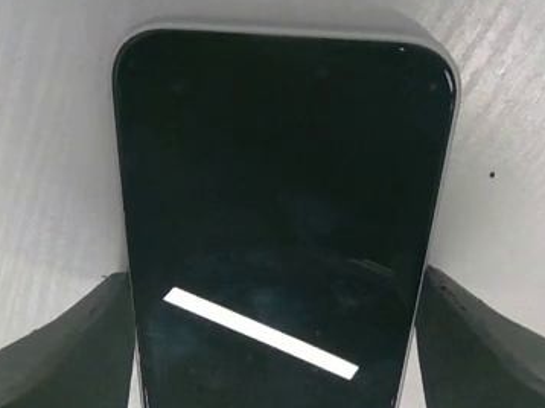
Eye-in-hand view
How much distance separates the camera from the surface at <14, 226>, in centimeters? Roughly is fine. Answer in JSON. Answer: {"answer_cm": 15}
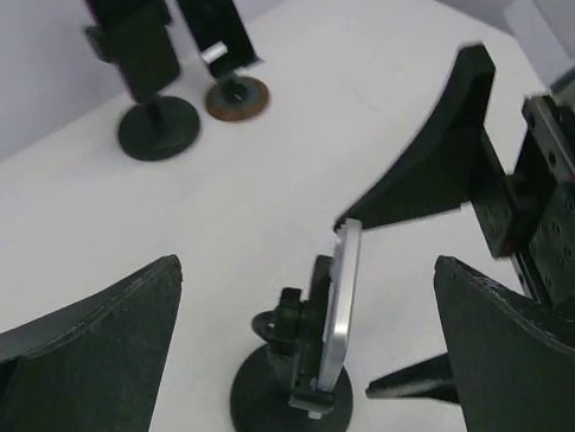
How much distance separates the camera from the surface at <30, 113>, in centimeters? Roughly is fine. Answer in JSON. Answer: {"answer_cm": 61}
